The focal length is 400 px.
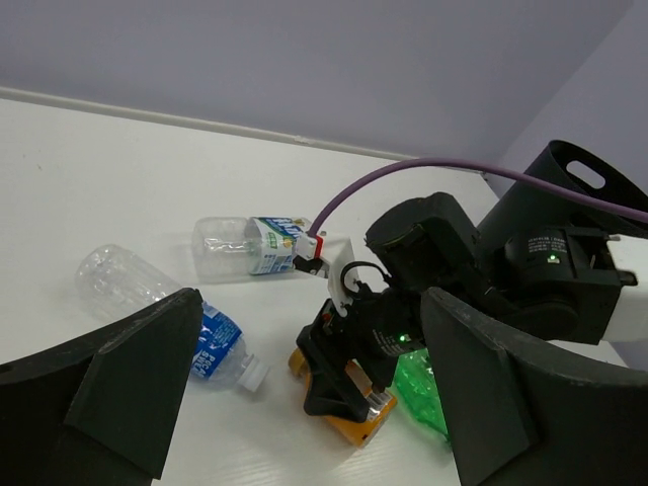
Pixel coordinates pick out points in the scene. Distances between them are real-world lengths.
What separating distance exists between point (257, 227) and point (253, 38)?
33.7 cm

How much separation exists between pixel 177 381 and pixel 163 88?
2.102 ft

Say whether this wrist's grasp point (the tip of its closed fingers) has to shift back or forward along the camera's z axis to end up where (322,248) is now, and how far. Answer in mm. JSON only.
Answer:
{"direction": "forward", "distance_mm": 188}

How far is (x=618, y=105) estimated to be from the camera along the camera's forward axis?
80.0 centimetres

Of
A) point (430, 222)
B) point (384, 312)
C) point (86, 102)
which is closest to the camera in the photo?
point (430, 222)

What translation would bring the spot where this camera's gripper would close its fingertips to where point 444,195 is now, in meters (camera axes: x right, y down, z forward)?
(0.092, -0.055, 0.140)

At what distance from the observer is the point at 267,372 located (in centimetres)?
40.2

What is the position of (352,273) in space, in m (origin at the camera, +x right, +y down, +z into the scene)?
(0.024, 0.023, 0.361)

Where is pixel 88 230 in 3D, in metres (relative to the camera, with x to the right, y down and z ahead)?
(-0.281, -0.022, 0.464)

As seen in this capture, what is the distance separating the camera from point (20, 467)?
64 millimetres

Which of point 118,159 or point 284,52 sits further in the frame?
point 284,52

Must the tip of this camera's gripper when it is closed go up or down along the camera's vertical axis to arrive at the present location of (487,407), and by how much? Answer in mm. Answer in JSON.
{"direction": "down", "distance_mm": 20}

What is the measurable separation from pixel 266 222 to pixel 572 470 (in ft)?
1.49

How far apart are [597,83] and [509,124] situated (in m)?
0.19

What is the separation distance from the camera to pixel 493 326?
10.0 cm

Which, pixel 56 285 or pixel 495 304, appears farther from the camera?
pixel 56 285

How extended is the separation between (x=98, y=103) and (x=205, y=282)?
373 mm

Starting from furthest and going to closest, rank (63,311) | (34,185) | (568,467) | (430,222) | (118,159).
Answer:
(118,159)
(34,185)
(63,311)
(430,222)
(568,467)

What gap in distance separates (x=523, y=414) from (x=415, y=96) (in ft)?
2.70

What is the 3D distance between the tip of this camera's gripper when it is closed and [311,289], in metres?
0.40

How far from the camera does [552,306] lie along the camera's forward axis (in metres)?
0.25

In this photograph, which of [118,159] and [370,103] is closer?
[118,159]

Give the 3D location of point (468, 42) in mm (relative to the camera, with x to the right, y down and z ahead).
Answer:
(267, -391, 742)

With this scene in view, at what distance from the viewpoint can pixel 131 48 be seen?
58.1 centimetres

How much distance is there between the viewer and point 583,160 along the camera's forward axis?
2.048 ft

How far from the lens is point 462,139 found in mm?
944

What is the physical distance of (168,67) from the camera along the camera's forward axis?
618 mm
